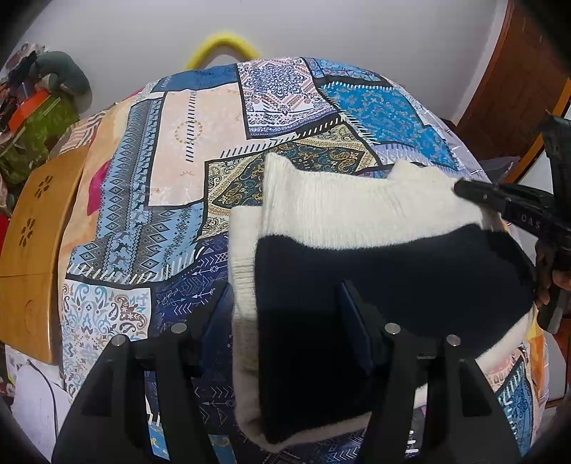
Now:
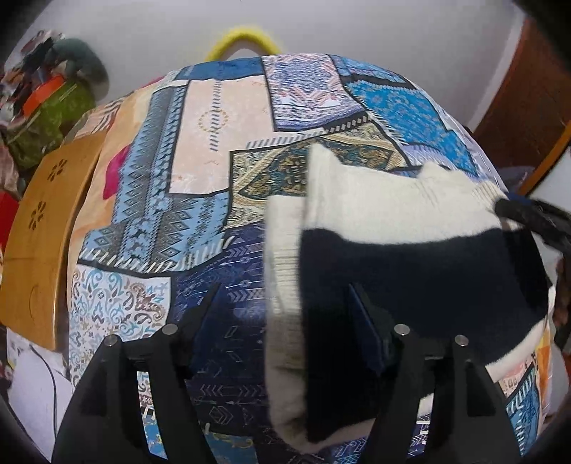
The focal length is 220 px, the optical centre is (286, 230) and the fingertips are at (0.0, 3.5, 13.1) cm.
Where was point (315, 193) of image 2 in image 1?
[269, 202]
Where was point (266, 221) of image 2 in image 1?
[229, 231]
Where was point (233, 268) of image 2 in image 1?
[204, 277]
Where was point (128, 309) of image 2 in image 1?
[113, 320]
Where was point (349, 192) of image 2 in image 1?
[305, 198]
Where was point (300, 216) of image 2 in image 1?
[259, 225]
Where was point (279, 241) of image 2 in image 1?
[239, 250]
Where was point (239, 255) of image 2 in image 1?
[209, 264]
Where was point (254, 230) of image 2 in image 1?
[223, 239]
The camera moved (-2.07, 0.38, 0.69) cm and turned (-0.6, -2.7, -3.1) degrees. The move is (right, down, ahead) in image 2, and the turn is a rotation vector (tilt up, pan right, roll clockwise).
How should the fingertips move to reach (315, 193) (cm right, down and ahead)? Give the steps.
In image 1: (269, 202)
Lens distortion: small
With the camera's turn undone = (269, 202) rotated by (0.6, 2.7, 3.1) degrees = (281, 199)
Shift in x = 281 - 315 = -34 px
Pixels from centre = 281 - 286 = -5 px
Depth = (focal length * move right - pixels from centre * move ahead) / shift = (220 * (-2.07) - (-5) * 0.69) / (-34) = (-455.4 - (-3.45)) / (-34) = -451.95 / (-34) = 13.3 cm
Right of the camera = (x - centre x) * depth / focal length = (315 - 286) * 13.3 / 220 = 1.8 cm
Down from the camera = (y - centre y) * depth / focal length = (193 - 230) * 13.3 / 220 = -2.2 cm
Offset = (right, down, depth) - fingertips = (1.8, -2.2, 13.3) - (0.0, 3.5, 13.1) = (1.8, -5.7, 0.2) cm
Between the fingers? no
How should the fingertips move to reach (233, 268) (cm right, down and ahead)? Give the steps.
In image 1: (204, 277)
Lens distortion: too large to triangulate
Estimated depth: about 16.9 cm
Right of the camera: about -4.2 cm
Down from the camera: about 3.0 cm
Offset = (right, down, depth) - fingertips = (-4.2, 3.0, 16.9) - (0.0, 3.5, 13.1) = (-4.2, -0.5, 3.8) cm
Between the fingers? no
